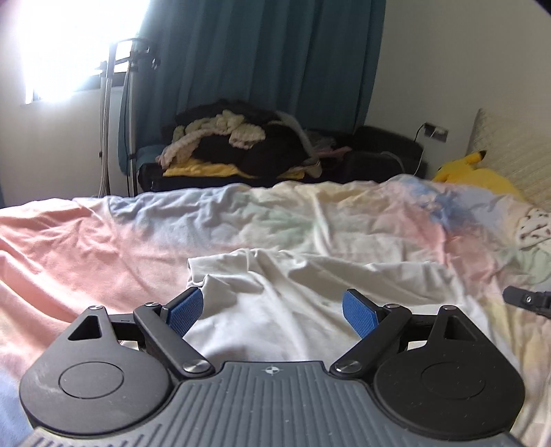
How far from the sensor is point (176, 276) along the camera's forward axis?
28.6 centimetres

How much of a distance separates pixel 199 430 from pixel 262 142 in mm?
1162

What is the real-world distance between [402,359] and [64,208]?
0.466 m

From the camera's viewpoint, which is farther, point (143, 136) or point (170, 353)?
point (143, 136)

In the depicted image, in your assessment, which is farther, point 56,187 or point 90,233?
point 56,187

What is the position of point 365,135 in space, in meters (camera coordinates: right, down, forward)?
(0.679, -0.705, 1.715)

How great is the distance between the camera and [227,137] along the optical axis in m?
1.137

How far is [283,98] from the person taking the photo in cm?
147.2

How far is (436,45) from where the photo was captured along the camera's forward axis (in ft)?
3.604

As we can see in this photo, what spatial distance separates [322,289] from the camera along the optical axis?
283 mm

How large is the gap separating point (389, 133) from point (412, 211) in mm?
1299

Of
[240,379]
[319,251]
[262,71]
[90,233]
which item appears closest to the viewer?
[240,379]

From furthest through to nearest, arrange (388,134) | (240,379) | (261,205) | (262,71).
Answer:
(388,134), (262,71), (261,205), (240,379)

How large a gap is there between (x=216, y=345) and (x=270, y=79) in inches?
61.27

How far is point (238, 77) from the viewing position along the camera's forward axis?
1318mm

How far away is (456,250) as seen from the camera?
45.8 centimetres

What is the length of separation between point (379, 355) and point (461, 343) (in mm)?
29

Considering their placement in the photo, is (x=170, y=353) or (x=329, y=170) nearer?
(x=170, y=353)

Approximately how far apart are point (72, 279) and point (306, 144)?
122.8 centimetres

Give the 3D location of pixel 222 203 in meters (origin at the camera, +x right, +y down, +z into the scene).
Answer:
(-0.085, -0.049, 0.438)

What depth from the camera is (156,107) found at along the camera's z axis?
1183mm

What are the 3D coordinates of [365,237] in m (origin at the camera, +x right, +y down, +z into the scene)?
(0.172, 0.011, 0.459)

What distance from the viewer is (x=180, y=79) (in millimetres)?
1178
